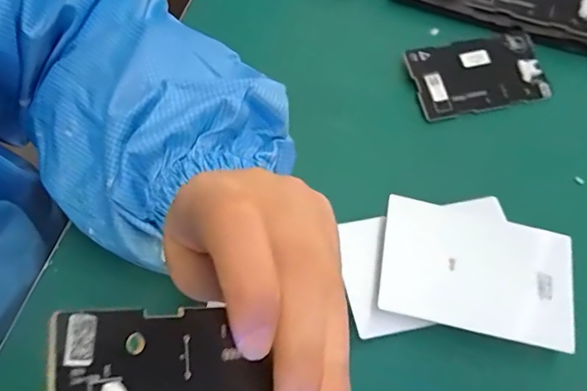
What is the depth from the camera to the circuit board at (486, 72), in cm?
35.4
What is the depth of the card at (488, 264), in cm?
27.4
